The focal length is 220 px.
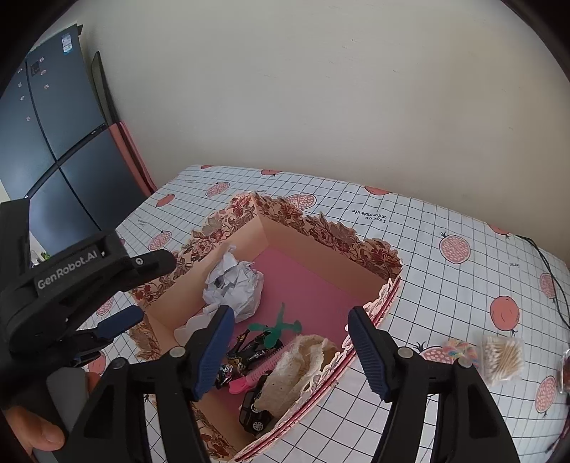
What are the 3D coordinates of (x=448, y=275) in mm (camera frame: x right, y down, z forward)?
(247, 43, 272)

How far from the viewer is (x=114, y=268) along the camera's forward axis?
0.274 feet

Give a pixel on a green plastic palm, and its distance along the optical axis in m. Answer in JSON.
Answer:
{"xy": [276, 327], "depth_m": 0.257}

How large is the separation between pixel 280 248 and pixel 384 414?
28.5cm

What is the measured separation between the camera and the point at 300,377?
13.3 cm

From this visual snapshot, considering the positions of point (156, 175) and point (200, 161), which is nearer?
point (200, 161)

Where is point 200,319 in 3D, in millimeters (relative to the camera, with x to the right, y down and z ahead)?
(-114, 91, 250)

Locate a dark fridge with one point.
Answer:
(53, 142)

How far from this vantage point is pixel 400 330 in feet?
0.787

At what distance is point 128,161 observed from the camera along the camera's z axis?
0.955 metres

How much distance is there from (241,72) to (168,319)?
607 millimetres

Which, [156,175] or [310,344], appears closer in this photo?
[310,344]

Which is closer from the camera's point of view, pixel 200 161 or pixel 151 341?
pixel 151 341

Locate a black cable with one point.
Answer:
[548,266]

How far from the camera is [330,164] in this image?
529 mm

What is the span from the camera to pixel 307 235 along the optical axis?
27.4 cm

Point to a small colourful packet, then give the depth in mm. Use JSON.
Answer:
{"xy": [459, 350], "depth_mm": 193}

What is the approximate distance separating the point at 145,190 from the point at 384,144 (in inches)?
52.44

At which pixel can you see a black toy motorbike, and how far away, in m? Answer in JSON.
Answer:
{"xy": [249, 347], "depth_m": 0.238}

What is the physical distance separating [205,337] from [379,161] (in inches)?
19.71

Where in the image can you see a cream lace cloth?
[299, 367]

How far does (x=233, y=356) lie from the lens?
0.761ft

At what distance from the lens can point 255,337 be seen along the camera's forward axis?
25.7 cm
